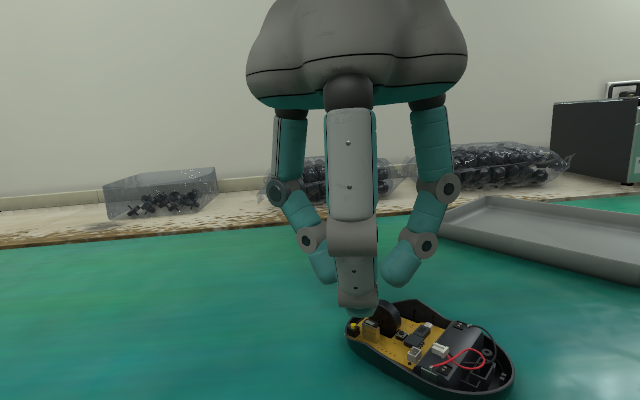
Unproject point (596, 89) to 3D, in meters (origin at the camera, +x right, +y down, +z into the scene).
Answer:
(0.633, -0.253, 0.759)

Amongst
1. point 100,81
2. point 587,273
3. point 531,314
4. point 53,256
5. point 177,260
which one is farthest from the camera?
point 100,81

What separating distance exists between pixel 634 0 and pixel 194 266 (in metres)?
1.025

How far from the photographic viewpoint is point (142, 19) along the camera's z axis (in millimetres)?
692

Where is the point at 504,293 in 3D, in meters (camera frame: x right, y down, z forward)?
(0.152, 0.077, 0.273)

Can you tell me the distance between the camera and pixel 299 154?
9.19 inches

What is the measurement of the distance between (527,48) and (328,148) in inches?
31.79

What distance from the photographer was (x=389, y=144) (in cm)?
77.2

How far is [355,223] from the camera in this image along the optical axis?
14.2 cm

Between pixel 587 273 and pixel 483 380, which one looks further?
pixel 587 273

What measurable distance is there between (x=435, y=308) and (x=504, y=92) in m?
0.678

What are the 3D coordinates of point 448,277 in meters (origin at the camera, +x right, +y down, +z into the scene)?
(0.118, 0.071, 0.305)

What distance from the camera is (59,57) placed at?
704mm

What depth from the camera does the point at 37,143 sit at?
2.440 feet

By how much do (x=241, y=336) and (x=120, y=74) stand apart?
707 millimetres

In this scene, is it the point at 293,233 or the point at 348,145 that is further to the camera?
the point at 293,233

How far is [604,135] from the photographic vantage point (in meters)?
0.558

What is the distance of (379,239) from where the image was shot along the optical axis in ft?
1.348

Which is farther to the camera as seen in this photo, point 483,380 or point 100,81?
point 100,81

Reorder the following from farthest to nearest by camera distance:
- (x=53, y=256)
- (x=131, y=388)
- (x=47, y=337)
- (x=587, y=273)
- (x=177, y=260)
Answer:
(x=53, y=256) → (x=177, y=260) → (x=587, y=273) → (x=47, y=337) → (x=131, y=388)

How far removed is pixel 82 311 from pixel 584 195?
659 mm

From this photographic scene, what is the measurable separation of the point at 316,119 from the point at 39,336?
608mm

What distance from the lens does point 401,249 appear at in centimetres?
22.9
